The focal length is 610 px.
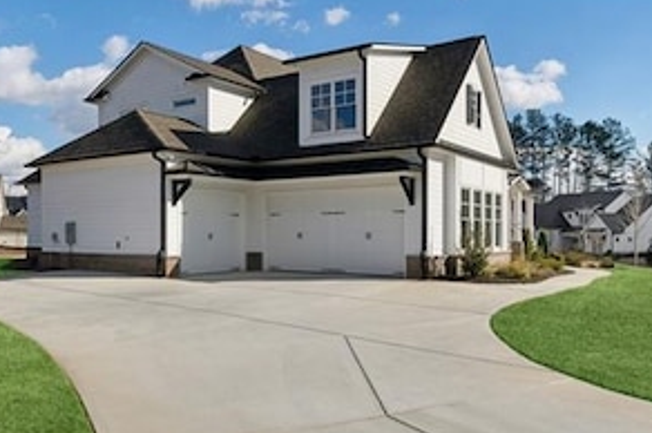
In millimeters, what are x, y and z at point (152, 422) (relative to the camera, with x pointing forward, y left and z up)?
(5223, 1527, -1811)

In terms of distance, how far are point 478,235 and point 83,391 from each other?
1541 cm

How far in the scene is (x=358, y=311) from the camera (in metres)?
11.2

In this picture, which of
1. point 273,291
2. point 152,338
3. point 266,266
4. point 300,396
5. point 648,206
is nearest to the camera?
point 300,396

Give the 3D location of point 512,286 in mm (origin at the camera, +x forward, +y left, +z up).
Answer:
(15307, -4547, -1748)

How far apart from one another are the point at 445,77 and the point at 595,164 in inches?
2643

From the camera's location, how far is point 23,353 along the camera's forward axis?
7125 millimetres

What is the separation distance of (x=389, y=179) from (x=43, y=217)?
455 inches

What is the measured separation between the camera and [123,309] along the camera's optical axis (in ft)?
35.8

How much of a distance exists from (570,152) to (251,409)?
8071cm

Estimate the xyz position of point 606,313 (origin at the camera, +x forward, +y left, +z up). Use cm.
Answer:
(1086, -483, -170)

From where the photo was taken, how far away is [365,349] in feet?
26.9

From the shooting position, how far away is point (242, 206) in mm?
20019

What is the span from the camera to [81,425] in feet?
16.4

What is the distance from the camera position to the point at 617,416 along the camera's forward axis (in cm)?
587

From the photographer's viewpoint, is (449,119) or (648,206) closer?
(449,119)

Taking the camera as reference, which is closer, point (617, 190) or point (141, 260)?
point (141, 260)

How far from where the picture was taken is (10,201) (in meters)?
70.6

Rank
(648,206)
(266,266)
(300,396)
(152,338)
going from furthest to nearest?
(648,206) > (266,266) > (152,338) > (300,396)

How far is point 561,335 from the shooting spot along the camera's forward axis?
9.15 m

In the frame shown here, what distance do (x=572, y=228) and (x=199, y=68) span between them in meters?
52.6

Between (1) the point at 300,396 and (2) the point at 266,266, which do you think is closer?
(1) the point at 300,396

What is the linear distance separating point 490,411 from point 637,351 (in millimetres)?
3677
